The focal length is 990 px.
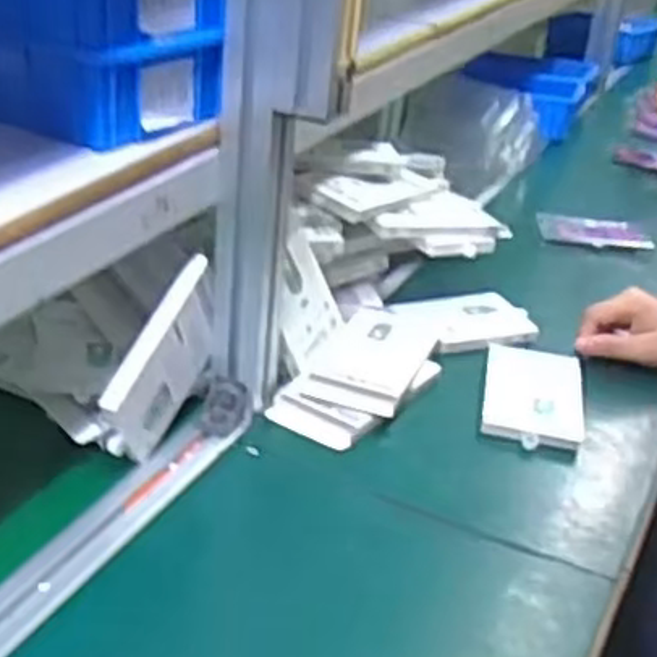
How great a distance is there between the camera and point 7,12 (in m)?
0.645

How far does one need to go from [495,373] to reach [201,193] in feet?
1.033

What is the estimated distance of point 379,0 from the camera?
1902 millimetres

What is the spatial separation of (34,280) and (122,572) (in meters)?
0.215

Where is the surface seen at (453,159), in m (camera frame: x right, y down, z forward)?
(0.158, -0.215, 1.321)

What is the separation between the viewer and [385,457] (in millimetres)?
762

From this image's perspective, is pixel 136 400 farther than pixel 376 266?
No

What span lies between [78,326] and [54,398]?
7.5cm

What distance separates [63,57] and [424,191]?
0.458 meters

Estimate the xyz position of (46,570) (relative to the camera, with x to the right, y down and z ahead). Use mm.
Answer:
(-180, 154, 612)

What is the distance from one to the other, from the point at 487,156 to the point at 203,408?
0.686 m

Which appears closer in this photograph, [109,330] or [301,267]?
[109,330]

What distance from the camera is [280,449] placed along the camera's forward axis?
0.757 meters

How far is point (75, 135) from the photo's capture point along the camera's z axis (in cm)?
62.8

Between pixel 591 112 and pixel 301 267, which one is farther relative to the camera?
pixel 591 112

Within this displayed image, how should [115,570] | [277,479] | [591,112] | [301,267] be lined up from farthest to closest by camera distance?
1. [591,112]
2. [301,267]
3. [277,479]
4. [115,570]

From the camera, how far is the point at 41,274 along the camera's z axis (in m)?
0.551

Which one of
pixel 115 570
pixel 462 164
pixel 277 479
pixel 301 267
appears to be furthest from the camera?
pixel 462 164

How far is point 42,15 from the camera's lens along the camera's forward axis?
24.37 inches

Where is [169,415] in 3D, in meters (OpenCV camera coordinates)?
(-0.120, 0.065, 0.735)

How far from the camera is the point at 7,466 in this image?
104.8 cm

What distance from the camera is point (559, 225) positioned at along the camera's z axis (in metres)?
1.186

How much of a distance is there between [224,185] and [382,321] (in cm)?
24.2
